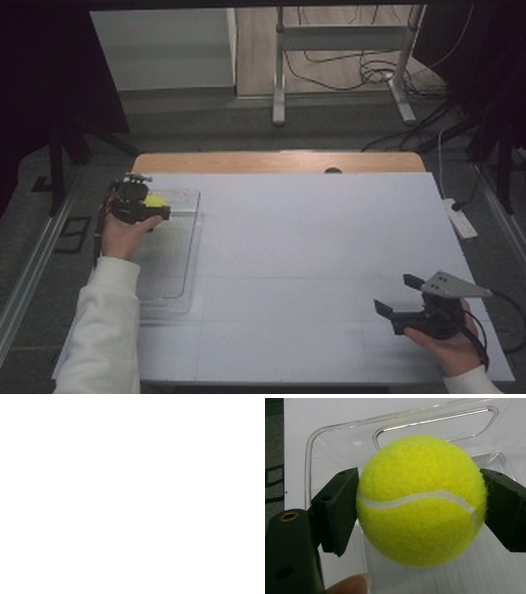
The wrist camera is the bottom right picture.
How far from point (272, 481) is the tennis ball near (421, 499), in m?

1.136 m

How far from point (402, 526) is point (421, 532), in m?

0.009 m

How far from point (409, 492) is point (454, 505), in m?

0.021 m

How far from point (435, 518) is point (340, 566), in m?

0.103 m

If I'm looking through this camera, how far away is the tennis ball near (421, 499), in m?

0.077 m

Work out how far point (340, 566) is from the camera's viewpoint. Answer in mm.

145 mm

